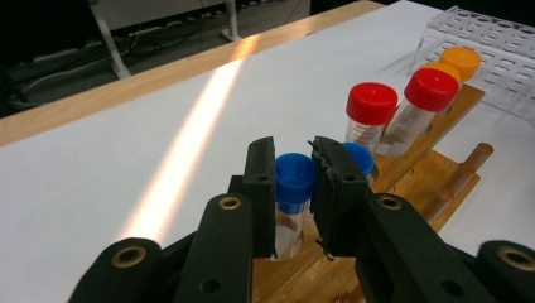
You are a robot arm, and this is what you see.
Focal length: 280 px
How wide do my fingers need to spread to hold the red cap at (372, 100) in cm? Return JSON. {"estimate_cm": 2.0}
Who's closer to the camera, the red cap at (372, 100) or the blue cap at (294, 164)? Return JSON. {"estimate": "blue cap"}
